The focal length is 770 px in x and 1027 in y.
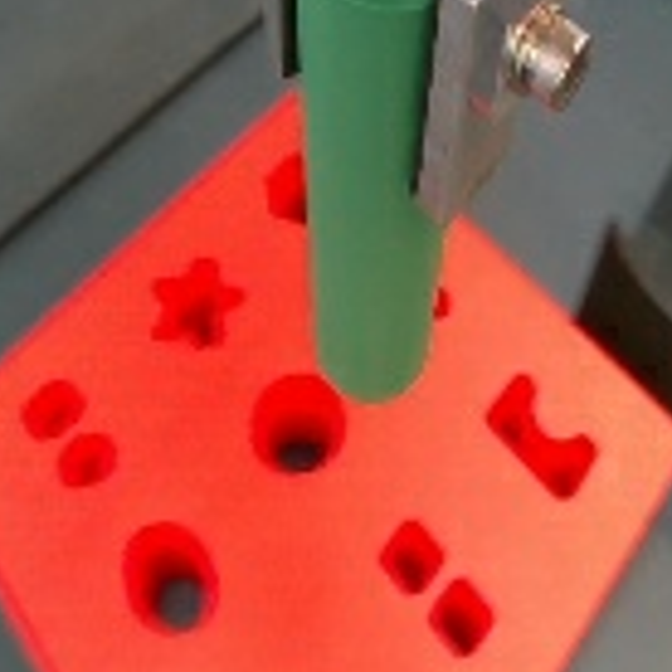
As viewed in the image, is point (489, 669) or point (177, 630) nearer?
point (489, 669)

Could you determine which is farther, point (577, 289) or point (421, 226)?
point (577, 289)

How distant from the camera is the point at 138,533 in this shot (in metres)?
0.30

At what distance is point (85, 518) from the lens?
0.31 meters

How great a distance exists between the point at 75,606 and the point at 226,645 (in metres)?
0.06

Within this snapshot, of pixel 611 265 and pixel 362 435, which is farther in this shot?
pixel 611 265

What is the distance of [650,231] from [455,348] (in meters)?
0.15

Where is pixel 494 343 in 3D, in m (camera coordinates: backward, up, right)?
(-0.338, -0.002, 0.070)

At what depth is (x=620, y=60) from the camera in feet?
1.57

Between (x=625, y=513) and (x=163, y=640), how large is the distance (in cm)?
18.2

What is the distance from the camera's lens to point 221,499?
1.014ft

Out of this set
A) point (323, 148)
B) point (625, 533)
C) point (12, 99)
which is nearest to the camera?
point (323, 148)

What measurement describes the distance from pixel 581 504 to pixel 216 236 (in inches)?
7.26

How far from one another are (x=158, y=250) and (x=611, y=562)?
0.722ft

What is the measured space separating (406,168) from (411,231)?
0.050ft

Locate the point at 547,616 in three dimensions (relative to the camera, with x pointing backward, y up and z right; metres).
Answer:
(-0.291, -0.078, 0.079)

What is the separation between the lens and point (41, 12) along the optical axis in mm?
409

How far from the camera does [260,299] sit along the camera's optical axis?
0.35 metres

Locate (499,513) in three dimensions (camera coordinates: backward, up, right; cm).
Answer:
(-30.7, -5.2, 6.4)

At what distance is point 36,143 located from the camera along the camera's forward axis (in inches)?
16.32

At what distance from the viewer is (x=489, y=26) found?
0.357 feet

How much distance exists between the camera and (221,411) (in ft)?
1.06

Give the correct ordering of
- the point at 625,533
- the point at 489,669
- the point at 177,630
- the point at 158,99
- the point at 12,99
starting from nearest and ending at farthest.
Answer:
1. the point at 489,669
2. the point at 625,533
3. the point at 177,630
4. the point at 12,99
5. the point at 158,99
